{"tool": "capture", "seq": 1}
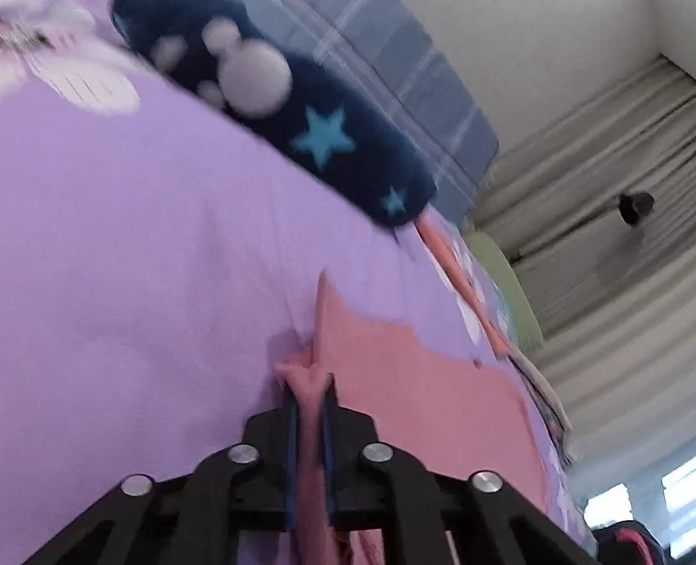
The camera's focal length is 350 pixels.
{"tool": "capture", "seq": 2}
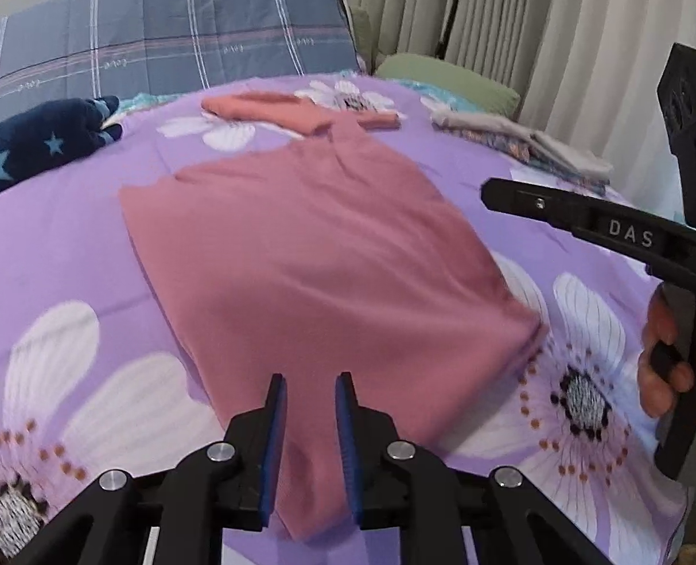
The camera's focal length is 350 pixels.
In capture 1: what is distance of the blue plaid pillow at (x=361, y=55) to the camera Around 80.1 centimetres
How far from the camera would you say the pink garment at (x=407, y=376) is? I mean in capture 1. Around 21.3 centimetres
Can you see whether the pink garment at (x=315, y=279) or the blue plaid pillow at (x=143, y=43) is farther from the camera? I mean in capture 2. The blue plaid pillow
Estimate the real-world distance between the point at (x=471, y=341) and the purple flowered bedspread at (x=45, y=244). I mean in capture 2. Around 30.5 centimetres
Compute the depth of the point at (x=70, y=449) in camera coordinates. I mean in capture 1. Around 6.0 centimetres
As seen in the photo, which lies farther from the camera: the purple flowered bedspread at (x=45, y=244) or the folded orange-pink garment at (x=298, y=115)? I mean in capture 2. The folded orange-pink garment
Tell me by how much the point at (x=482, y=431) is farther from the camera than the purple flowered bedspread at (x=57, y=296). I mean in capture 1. Around 18.8 centimetres
